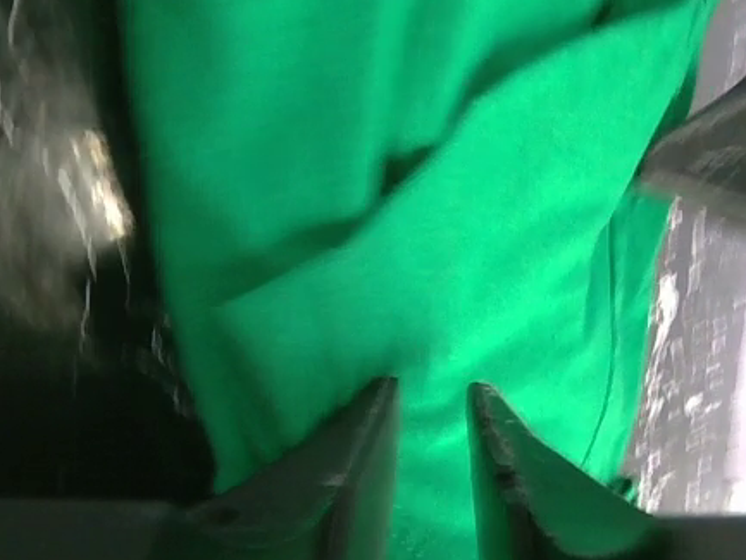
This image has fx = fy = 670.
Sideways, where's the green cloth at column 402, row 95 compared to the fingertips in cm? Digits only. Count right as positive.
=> -0.5
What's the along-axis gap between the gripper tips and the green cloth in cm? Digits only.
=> 4.1
